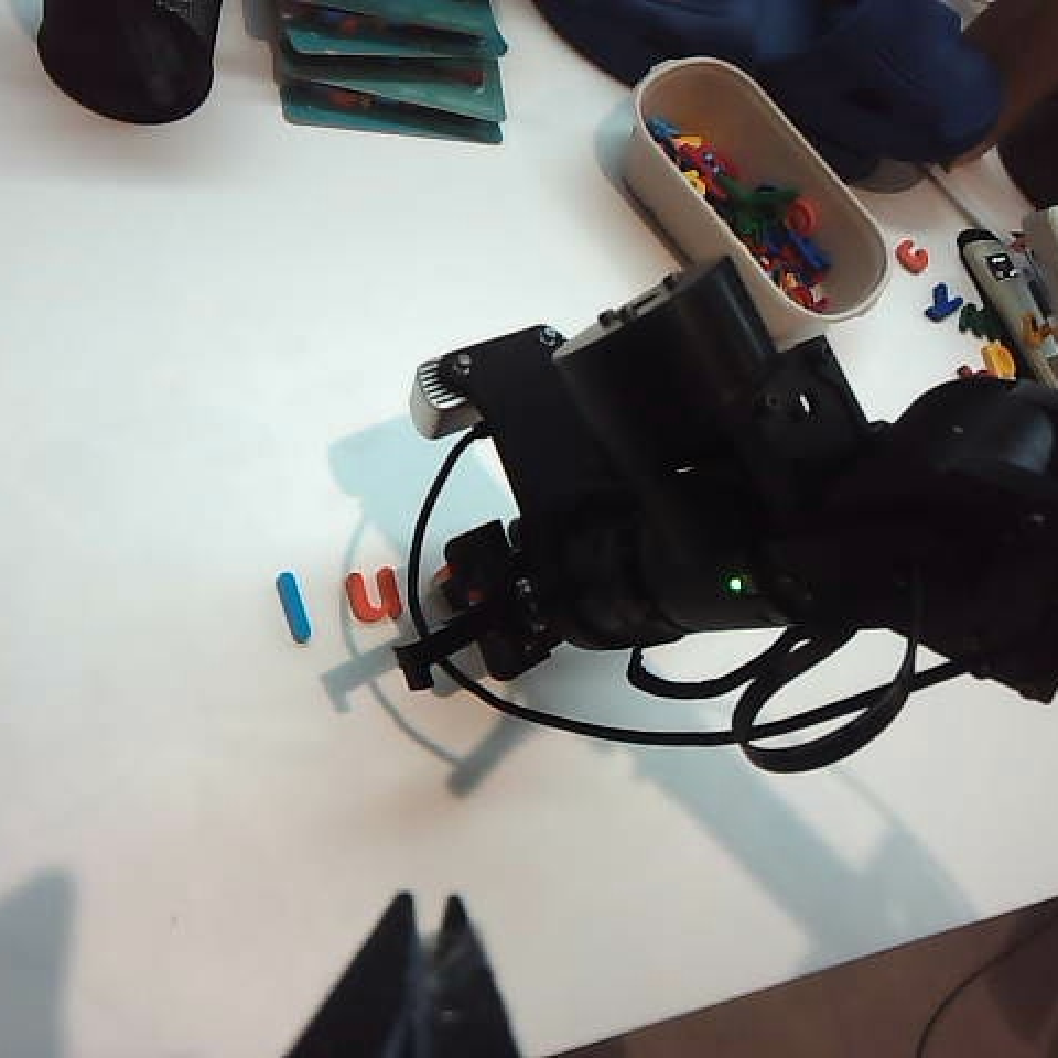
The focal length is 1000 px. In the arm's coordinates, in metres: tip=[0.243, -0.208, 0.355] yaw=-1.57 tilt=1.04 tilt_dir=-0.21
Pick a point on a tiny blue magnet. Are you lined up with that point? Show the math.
Tiny blue magnet: at (287, 585)
Going straight down, the gripper lands at: (169, 1031)
Gap right in the picture ~ 0.015 m
Gap up in the picture ~ 0.175 m
Picture right, in the arm's axes = (cos(yaw), sin(yaw)) = (cos(-1.57), sin(-1.57)) = (0.001, -1.000)
Picture up, in the arm's axes = (-sin(yaw), cos(yaw)) = (1.000, 0.001)
Move = gap right * picture right + gap up * picture up = 0.015 * (0.001, -1.000) + 0.175 * (1.000, 0.001) = (0.175, -0.015) m
Goal = tip + move = (0.243, -0.208) + (0.175, -0.015) = (0.418, -0.223) m
Length of the move = sqrt(0.175**2 + (-0.015)**2) = 0.176 m
Lined up (within 0.02 m)? 0.176 >= 0.02, so no
